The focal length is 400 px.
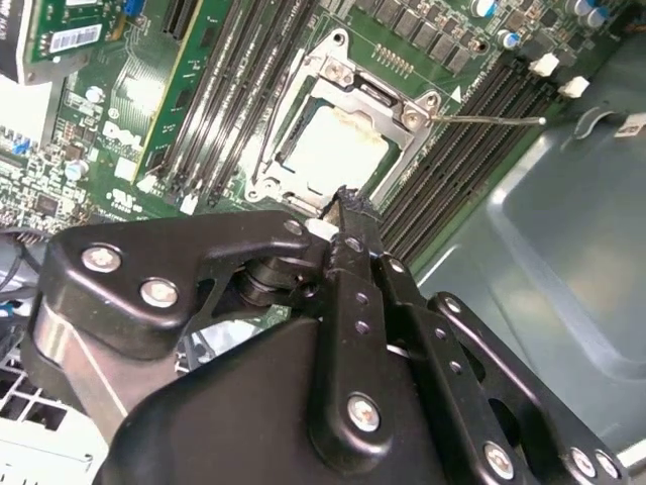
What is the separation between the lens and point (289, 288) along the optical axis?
0.11 metres

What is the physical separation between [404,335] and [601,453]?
0.05 m

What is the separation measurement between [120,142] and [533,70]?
209 millimetres

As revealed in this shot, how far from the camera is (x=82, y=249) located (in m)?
0.07

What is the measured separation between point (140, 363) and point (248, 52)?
6.42 inches

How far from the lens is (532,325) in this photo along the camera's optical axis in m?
0.17

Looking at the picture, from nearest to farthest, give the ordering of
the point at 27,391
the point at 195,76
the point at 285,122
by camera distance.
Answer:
1. the point at 195,76
2. the point at 285,122
3. the point at 27,391

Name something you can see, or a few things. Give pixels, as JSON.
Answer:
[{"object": "thin metal locking lever", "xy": [490, 118]}]

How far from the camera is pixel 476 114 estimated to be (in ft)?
0.68

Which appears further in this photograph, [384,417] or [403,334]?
[403,334]

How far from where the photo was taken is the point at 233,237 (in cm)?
9.6

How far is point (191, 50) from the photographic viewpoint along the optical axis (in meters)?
0.17

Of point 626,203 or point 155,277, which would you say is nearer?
point 155,277

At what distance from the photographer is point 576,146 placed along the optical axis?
196 mm

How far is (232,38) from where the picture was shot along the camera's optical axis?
18.4cm

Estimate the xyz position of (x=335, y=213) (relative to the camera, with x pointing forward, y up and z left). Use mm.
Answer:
(152, 10, -6)

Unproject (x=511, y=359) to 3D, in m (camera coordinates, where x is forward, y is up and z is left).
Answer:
(0.105, -0.031, -0.050)
